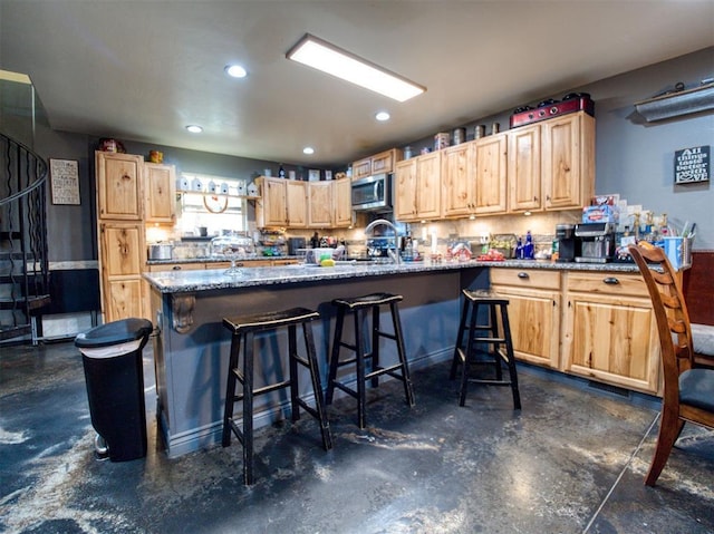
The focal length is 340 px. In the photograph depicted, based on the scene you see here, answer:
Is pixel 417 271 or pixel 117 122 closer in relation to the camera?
pixel 417 271

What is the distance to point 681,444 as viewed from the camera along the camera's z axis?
1.85 meters

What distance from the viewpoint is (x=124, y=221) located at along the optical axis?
401cm

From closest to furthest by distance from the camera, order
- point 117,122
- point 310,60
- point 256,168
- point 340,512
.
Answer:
point 340,512, point 310,60, point 117,122, point 256,168

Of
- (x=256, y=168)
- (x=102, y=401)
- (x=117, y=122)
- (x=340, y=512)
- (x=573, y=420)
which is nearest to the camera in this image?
(x=340, y=512)

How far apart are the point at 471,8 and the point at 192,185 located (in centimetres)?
405

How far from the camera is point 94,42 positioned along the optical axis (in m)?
2.31

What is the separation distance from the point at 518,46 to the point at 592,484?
2688 mm

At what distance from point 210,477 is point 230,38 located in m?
2.61

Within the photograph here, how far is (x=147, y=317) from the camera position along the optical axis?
4094 mm

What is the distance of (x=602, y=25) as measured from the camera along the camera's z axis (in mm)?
2188

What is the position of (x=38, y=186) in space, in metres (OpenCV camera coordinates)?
(-2.85, -0.72, 3.06)

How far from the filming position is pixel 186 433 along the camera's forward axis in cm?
180

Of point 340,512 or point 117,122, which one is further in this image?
point 117,122

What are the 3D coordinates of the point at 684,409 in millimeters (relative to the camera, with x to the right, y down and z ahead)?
(1347, 588, 1406)

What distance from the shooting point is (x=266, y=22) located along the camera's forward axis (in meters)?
2.14

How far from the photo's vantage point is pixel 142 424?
5.71 feet

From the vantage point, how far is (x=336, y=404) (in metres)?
2.32

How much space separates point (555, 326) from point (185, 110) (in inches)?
156

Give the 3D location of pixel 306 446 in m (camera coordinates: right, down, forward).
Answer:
(-0.27, 0.96, 1.83)

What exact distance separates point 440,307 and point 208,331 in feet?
6.56

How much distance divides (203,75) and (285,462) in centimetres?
288

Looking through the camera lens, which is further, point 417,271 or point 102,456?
point 417,271
